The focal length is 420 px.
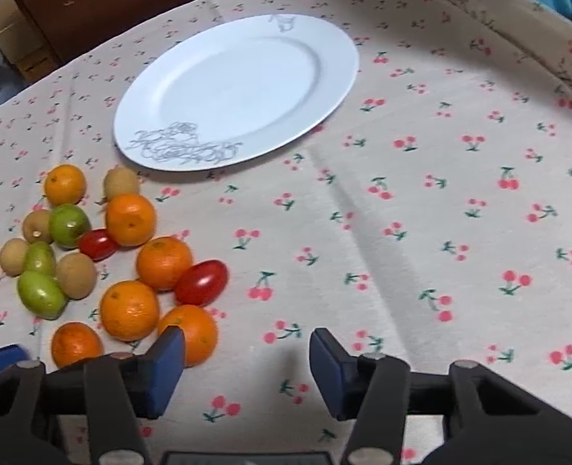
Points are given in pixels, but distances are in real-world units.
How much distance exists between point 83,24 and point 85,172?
0.307 m

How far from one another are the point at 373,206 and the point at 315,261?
45mm

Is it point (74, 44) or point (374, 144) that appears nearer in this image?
point (374, 144)

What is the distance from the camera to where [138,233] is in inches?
9.73

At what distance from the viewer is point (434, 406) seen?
0.090 metres

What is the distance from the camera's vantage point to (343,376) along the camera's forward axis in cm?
10.1

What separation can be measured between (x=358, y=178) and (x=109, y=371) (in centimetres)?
19.3

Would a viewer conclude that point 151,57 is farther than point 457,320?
Yes

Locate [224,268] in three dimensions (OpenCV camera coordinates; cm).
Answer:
(-3.2, 1.9, 21.8)

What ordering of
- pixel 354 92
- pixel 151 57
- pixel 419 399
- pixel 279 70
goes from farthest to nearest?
1. pixel 151 57
2. pixel 279 70
3. pixel 354 92
4. pixel 419 399

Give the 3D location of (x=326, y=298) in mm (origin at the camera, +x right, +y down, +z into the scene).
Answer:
(20, 32, 207)

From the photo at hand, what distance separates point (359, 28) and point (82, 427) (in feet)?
1.237

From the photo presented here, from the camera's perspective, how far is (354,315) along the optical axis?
19.8cm

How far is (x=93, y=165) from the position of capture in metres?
0.325

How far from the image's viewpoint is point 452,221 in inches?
8.44

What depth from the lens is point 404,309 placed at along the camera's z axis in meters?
0.192

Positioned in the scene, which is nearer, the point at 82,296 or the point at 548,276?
the point at 548,276

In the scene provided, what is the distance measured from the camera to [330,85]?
0.940 feet

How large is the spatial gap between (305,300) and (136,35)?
0.410m

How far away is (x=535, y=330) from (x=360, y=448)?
0.148m

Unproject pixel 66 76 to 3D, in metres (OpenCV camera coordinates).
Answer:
(-0.265, -0.193, 0.445)

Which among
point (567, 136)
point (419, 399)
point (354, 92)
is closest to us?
point (419, 399)

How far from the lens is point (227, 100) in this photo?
0.322 m
